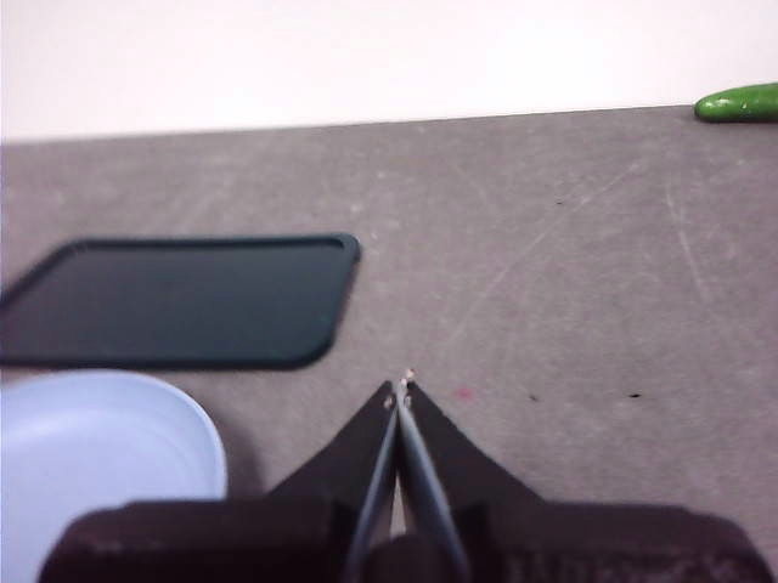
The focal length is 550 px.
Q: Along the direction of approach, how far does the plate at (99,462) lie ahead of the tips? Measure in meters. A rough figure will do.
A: 0.13 m.
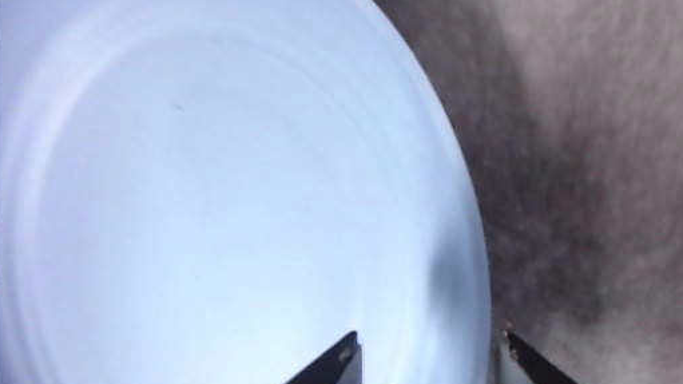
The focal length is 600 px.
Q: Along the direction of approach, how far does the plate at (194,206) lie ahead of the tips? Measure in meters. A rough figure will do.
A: 0.06 m.
